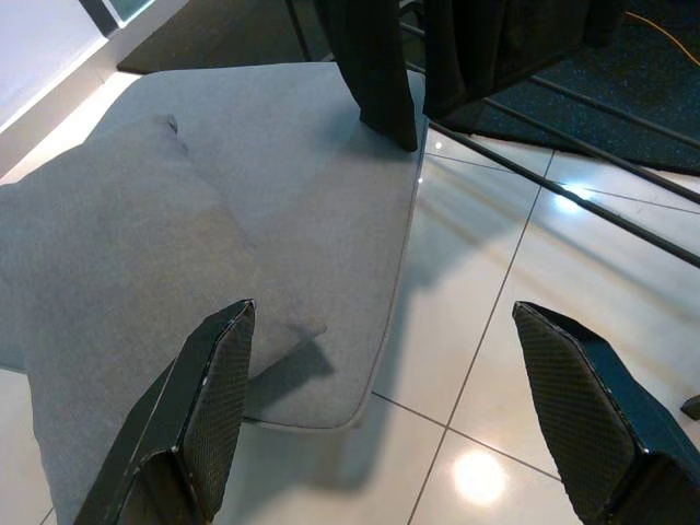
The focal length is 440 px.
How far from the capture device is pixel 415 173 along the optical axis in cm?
56.5

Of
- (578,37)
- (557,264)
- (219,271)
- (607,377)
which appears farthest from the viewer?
(557,264)

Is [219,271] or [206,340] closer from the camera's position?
[206,340]

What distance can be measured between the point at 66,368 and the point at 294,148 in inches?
14.76

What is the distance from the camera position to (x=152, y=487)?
0.065 meters

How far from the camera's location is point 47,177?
0.488 m

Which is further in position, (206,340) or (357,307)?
(357,307)

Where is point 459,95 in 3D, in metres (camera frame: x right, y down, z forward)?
(0.130, -0.184, 0.507)

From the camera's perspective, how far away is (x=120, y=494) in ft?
0.198

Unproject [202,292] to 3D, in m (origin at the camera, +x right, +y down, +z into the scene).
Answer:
(-0.118, 0.030, 0.365)

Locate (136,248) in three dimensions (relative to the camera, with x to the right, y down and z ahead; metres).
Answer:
(-0.189, -0.006, 0.399)

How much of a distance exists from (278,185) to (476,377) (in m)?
0.459

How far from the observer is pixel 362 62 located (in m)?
0.473

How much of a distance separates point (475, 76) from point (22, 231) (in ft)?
1.669

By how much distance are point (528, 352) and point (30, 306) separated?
17.66 inches

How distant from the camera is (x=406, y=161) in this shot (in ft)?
1.849

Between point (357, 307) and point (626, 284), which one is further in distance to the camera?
point (626, 284)

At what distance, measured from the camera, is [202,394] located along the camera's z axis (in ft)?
0.249

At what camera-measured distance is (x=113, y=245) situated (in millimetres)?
407

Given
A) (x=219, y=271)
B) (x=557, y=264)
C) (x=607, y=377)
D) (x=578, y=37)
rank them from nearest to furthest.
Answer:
(x=607, y=377), (x=219, y=271), (x=578, y=37), (x=557, y=264)

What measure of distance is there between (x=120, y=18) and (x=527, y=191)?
1501 mm

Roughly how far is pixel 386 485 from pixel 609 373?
27.58 inches

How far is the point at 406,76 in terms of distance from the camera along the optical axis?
0.477m
